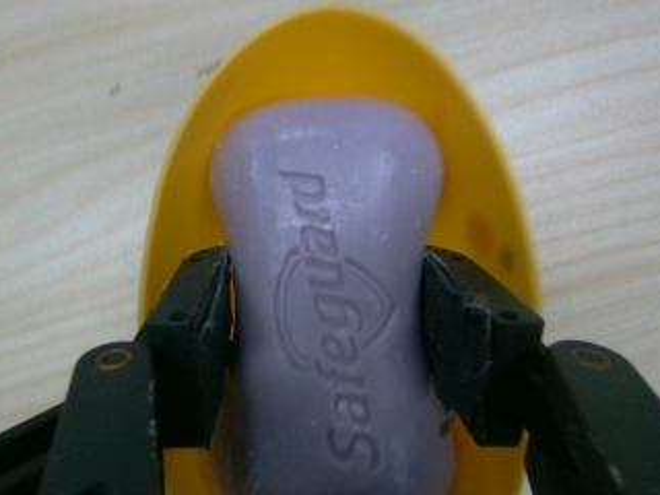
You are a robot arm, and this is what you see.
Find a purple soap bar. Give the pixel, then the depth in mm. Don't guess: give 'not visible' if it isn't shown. (x=328, y=256), 80 millimetres
